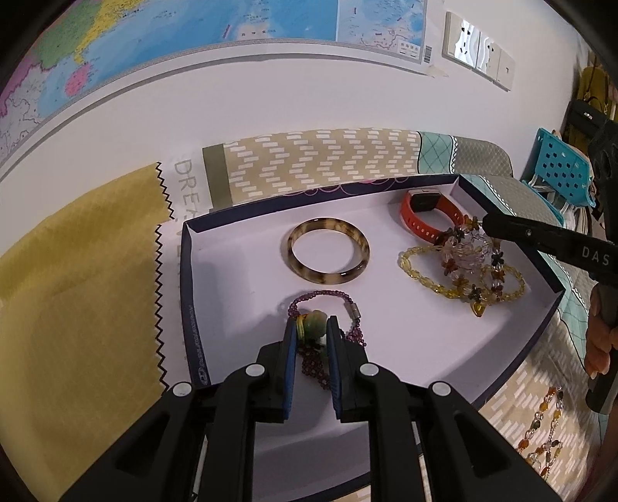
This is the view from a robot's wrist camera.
**Question:** Please tell me the depth of the spot at 228,307 as seen from the camera. [millimetres]
**Answer:** 146 millimetres

**Question:** Can you tell how far the spot at 346,333 is from the camera, in millimetres?
**Answer:** 138 millimetres

**Question:** Estimate the true distance between the spot at 348,314 and the spot at 440,334. [millimetres]
**Answer:** 67 millimetres

**Question:** How far is the spot at 274,301 from me, looking through this camera, in millimetres?
**Answer:** 151 millimetres

**Question:** The spot at 440,334 vs the spot at 231,378, which is nearer the lens?
**Answer:** the spot at 231,378

